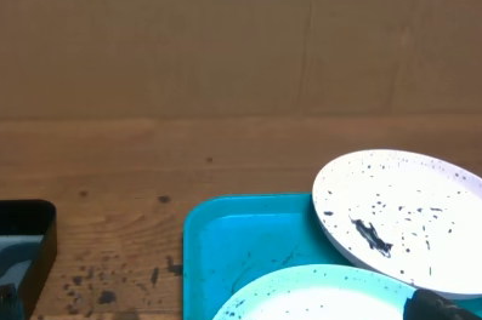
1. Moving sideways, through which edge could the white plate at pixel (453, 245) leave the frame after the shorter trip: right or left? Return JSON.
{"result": "right"}
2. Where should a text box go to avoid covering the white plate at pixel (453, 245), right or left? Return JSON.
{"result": "left"}
